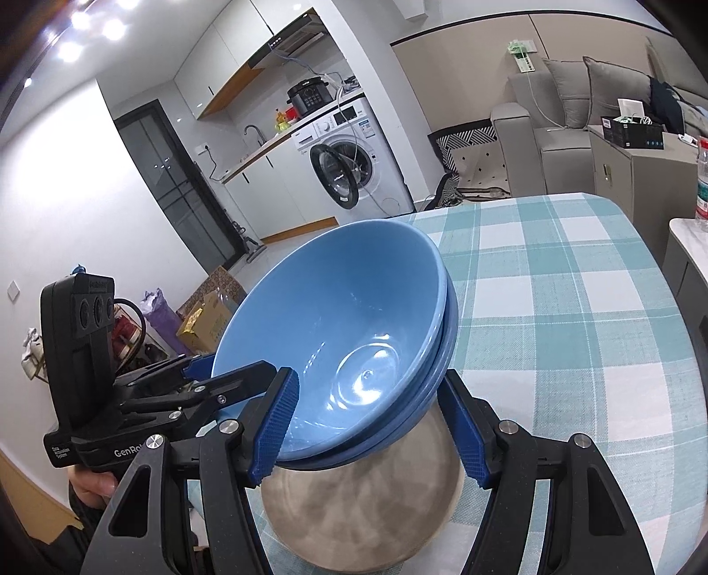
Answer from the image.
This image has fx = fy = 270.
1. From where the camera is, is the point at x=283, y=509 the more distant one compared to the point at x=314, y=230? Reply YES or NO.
NO.
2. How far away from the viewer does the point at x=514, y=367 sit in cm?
23 cm.
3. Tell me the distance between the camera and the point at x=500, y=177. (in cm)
160 cm.
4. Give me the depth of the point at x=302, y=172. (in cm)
185 cm.
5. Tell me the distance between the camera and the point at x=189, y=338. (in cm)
122 cm.
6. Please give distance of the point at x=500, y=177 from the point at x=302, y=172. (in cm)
146 cm.
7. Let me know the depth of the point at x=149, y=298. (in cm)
118 cm.
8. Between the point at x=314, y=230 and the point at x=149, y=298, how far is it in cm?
151 cm.
